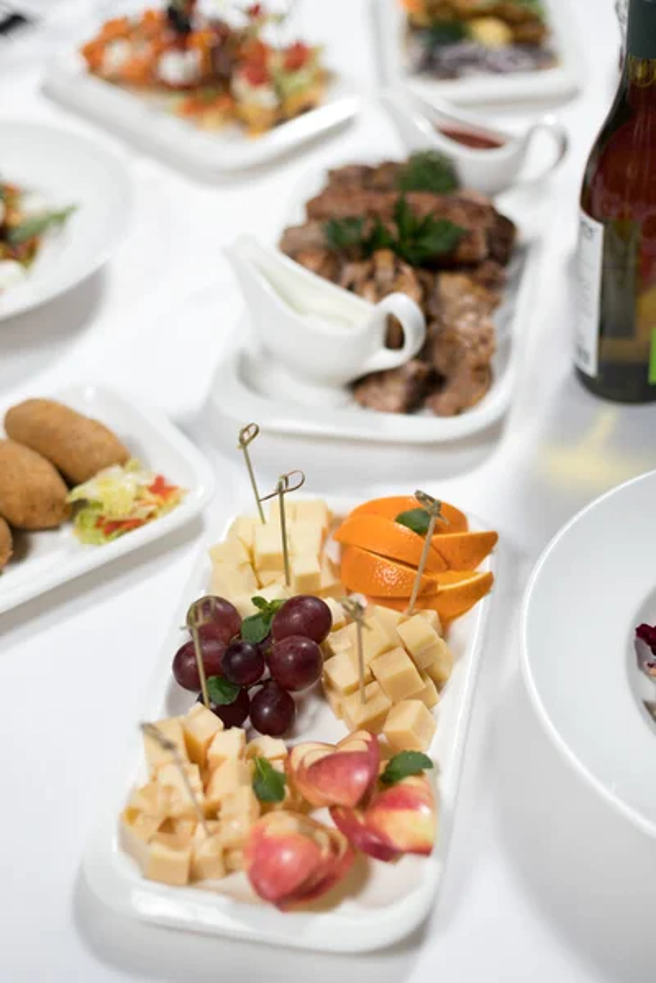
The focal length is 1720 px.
* **spatial distance the wooden skewer near <179, 765> to the white gravy boat near <320, 320>:** 0.338 m.
* **the white serving plate near <238, 901> breadth:** 0.155 m.
* **the orange wedge near <407, 505> distance from viewpoint:** 0.814 m.
* **spatial distance the white serving plate near <238, 901> to the orange wedge near <407, 505>:** 0.221 m.
* **required jaw opening for the grape bunch near <258, 659>:** 0.063 m.
* **the grape bunch near <258, 659> vs the vegetable garnish near <122, 502> nearer:** The grape bunch.
